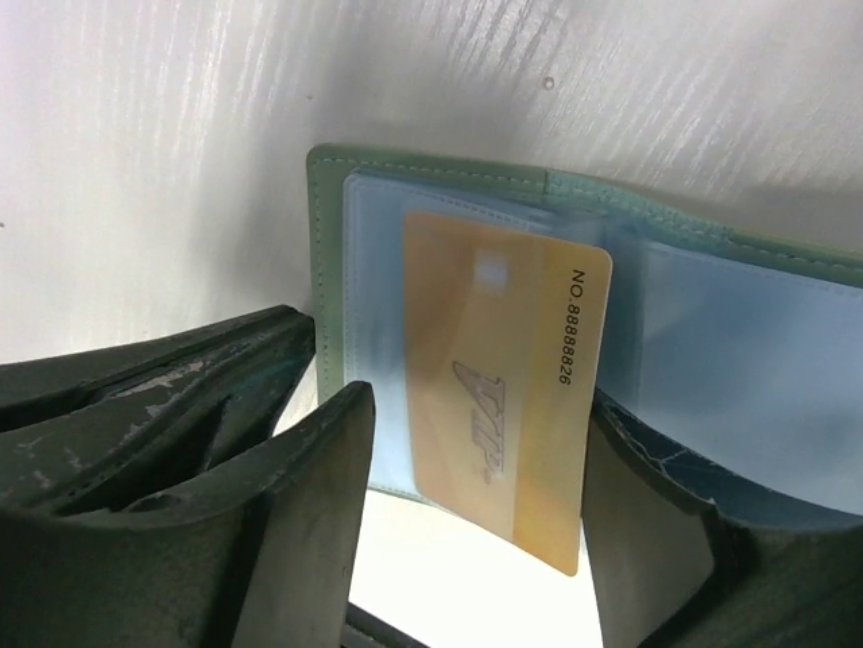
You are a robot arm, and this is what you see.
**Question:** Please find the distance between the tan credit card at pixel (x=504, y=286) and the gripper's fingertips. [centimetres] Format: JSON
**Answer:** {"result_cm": 3.4}

